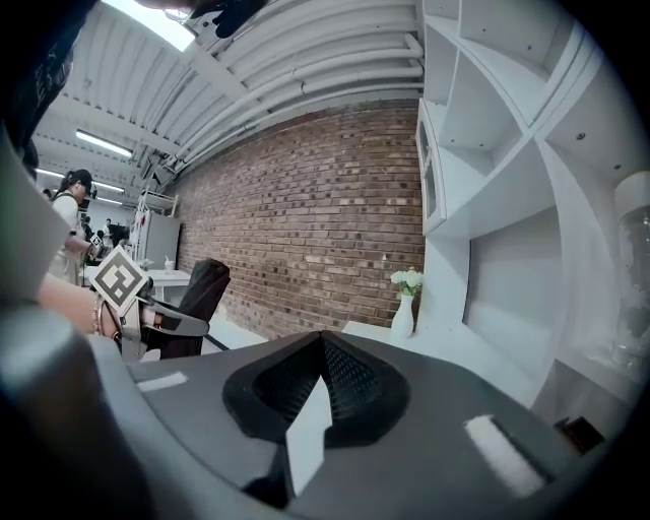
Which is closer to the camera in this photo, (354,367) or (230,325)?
(354,367)

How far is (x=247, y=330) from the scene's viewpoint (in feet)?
4.04

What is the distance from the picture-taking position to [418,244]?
0.82m

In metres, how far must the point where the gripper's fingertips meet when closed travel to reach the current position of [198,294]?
0.23

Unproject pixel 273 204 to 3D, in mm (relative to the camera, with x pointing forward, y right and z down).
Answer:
(1206, -427, -439)

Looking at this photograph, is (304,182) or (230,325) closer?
(304,182)

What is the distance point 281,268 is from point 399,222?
2.872ft

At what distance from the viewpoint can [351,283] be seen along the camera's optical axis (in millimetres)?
947

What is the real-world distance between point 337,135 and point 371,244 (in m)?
0.93

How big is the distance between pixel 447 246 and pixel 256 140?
6.569 feet

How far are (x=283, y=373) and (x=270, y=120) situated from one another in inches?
78.79

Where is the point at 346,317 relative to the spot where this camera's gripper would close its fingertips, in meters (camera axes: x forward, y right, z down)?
(0.836, 0.147, 0.334)

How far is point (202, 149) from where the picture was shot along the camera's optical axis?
1.54 m

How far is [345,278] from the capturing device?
0.96 m

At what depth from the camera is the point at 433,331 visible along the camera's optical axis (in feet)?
2.09

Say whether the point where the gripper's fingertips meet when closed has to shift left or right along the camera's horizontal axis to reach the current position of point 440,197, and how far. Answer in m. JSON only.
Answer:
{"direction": "right", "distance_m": 0.410}

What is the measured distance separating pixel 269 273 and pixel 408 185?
3.866 ft

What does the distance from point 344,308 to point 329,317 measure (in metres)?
0.12

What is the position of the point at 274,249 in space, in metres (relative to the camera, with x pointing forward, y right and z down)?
(1.170, -0.394, -0.062)

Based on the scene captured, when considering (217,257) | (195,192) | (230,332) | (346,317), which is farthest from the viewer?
(195,192)

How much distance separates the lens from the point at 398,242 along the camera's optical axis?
0.86 metres

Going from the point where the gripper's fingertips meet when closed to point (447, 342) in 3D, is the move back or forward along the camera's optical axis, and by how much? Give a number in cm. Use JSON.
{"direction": "forward", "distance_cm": 43.0}

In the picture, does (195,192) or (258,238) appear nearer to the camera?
(258,238)

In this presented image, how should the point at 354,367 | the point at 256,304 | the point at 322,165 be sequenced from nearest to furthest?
the point at 354,367
the point at 322,165
the point at 256,304

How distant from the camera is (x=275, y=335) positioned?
1.12 metres

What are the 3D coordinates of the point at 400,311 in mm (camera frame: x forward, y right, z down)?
(652, 353, 252)

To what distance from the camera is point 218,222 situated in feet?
4.83
